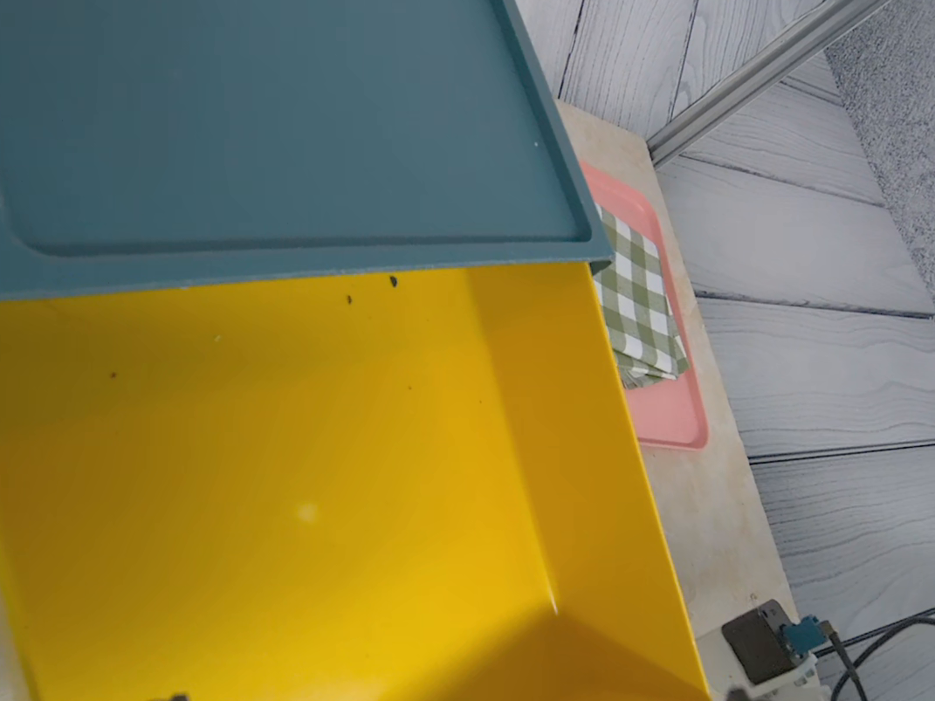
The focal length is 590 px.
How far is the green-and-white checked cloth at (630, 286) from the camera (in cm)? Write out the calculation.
Actual size ≈ 17.6 cm
Edge pixels: (611, 214), (657, 381)
Size in pixels = √((657 − 611)² + (381 − 214)²) = 173 px
Depth = focal length × actual size ÷ size in pixels = 590 × 17.6 ÷ 173 = 60.0 cm
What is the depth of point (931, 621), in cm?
56.3
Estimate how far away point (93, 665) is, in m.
0.145
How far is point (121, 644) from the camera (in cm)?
15.0
